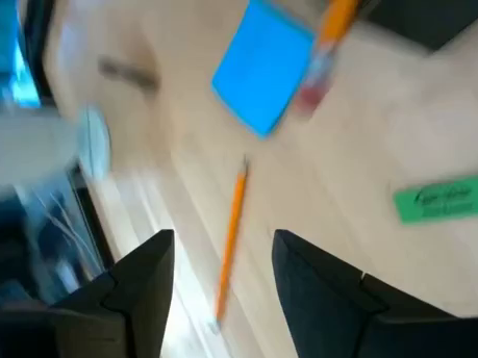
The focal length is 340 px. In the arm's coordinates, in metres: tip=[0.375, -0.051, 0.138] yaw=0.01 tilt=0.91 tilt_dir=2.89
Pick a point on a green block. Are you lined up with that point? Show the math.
Green block: at (471, 196)
Where the gripper would land if lowered vertically: (399, 201)
Error right in the picture ≈ 0.033 m
Error up in the picture ≈ 0.007 m
Picture right, in the arm's axes = (cos(yaw), sin(yaw)) = (cos(0.01), sin(0.01)) = (1.000, 0.010)
Picture up, in the arm's axes = (-sin(yaw), cos(yaw)) = (-0.010, 1.000)
Move = error right × picture right + error up × picture up = 0.033 × (1.000, 0.010) + 0.007 × (-0.010, 1.000) = (0.033, 0.007) m
Goal = tip + move = (0.375, -0.051) + (0.033, 0.007) = (0.408, -0.044) m
Length of the move = √(0.033² + 0.007²) = 0.034 m
Lined up (within 0.02 m)? 0.034 ≥ 0.02, so no
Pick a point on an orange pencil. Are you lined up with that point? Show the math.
Orange pencil: at (240, 190)
Where the gripper would land if lowered vertically: (399, 201)
Error right in the picture ≈ -0.125 m
Error up in the picture ≈ -0.007 m (measured parallel to the ground, though from here the point appears above the landing spot)
Picture right, in the arm's axes = (cos(yaw), sin(yaw)) = (cos(0.01), sin(0.01)) = (1.000, 0.010)
Picture up, in the arm's axes = (-sin(yaw), cos(yaw)) = (-0.010, 1.000)
Move = error right × picture right + error up × picture up = -0.125 × (1.000, 0.010) + (-0.007) × (-0.010, 1.000) = (-0.125, -0.008) m
Goal = tip + move = (0.375, -0.051) + (-0.125, -0.008) = (0.250, -0.059) m
Length of the move = √((-0.125)² + (-0.008)²) = 0.125 m
Lined up (within 0.02 m)? 0.125 ≥ 0.02, so no
